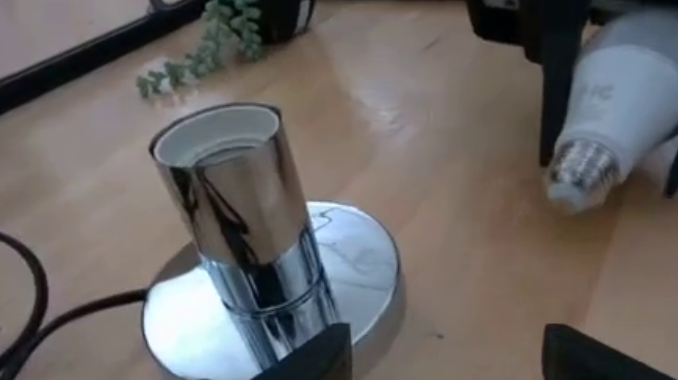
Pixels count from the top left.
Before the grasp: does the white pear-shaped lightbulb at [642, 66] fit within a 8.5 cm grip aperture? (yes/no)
Yes

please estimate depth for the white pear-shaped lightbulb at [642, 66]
20 cm

